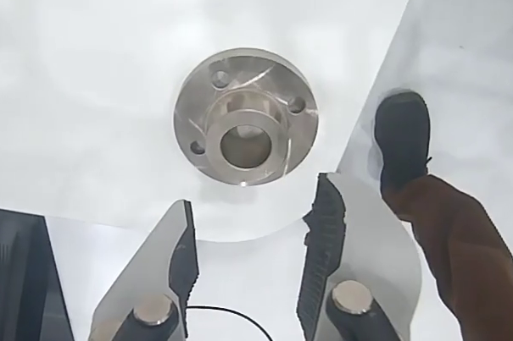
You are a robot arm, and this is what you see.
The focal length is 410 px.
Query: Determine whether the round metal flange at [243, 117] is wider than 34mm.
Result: Yes.
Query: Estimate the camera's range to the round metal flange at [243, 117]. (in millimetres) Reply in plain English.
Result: From the viewpoint of this photo, the round metal flange at [243, 117] is 143mm away.
